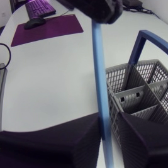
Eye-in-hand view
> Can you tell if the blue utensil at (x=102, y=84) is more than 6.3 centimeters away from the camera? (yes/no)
yes
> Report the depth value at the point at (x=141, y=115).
24.3 centimeters
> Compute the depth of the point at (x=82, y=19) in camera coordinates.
73.9 centimeters
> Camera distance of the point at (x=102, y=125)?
9.2 centimeters
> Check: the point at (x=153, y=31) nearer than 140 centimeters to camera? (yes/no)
yes
